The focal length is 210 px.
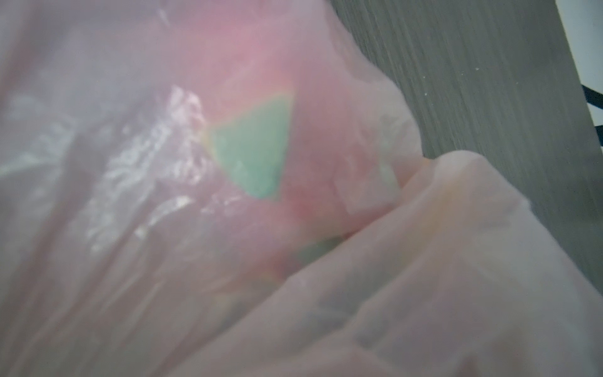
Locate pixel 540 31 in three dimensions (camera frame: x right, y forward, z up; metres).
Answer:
(0.260, 0.220, 0.153)

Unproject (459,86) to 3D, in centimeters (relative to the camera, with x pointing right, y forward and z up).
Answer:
(14.8, 18.6, 8.5)

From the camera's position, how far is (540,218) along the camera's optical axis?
0.640 feet

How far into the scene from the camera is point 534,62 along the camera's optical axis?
21.4cm

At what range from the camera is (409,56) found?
0.173 meters

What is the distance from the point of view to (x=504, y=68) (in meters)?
0.202

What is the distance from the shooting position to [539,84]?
8.36 inches

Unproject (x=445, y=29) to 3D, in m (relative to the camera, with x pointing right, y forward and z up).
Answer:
(0.137, 0.186, 0.132)

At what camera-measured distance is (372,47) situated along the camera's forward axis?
0.542ft

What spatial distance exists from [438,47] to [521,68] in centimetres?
10.3

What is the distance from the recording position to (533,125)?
20.5 centimetres

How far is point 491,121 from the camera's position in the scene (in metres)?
0.192

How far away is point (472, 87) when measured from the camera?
190mm

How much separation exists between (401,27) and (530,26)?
0.539 ft
